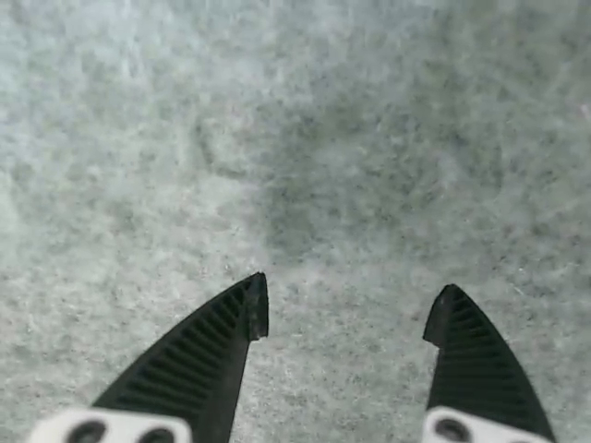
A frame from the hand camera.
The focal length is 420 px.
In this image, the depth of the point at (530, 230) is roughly 12.2 cm.
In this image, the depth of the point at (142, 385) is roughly 8.2 cm.
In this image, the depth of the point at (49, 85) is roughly 10.7 cm.
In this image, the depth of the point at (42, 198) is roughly 12.1 cm.
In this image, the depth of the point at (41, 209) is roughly 12.3 cm.
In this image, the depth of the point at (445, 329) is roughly 10.5 cm.
